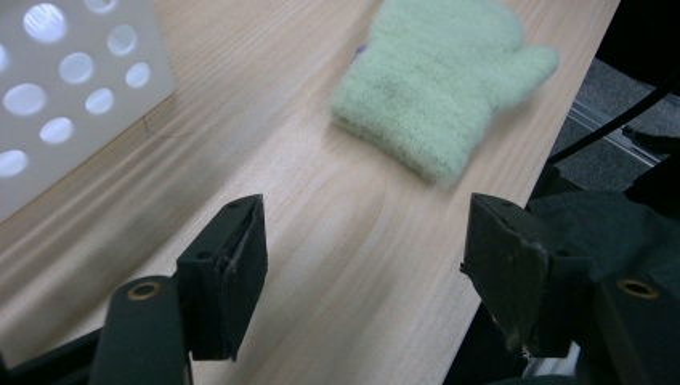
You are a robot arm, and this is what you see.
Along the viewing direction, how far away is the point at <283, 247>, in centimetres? About 12.5 cm.
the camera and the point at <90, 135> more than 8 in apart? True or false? false
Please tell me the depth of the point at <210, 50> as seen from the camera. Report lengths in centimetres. About 15.4 cm from the camera.
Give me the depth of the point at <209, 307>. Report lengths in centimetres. Maybe 6.6 cm.
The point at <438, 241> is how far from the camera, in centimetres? The camera is 13.8 cm from the point at <438, 241>.
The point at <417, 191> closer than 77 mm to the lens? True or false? false
